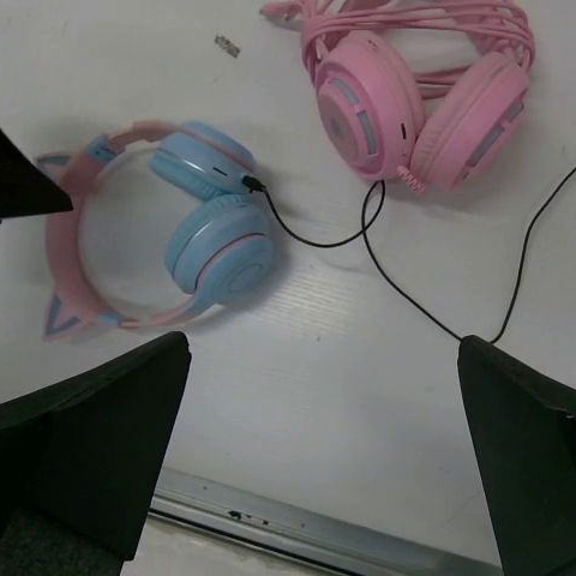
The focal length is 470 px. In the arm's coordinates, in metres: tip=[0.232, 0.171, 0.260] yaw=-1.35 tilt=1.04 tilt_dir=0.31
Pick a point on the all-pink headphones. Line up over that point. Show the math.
All-pink headphones: pixel (370, 95)
Going straight down, the gripper lands at: (377, 354)
Error right in the picture ~ 0.004 m
Error up in the picture ~ 0.167 m
Picture right, in the arm's axes = (cos(yaw), sin(yaw)) = (cos(-1.35), sin(-1.35)) = (0.219, -0.976)
Picture up, in the arm's axes = (-sin(yaw), cos(yaw)) = (0.976, 0.219)
Move = error right * picture right + error up * picture up = 0.004 * (0.219, -0.976) + 0.167 * (0.976, 0.219) = (0.164, 0.033) m
Target = tip + move = (0.232, 0.171) + (0.164, 0.033) = (0.396, 0.204) m
Length of the move = sqrt(0.164**2 + 0.033**2) = 0.167 m
Already lined up (within 0.02 m)? 0.167 >= 0.02, so no
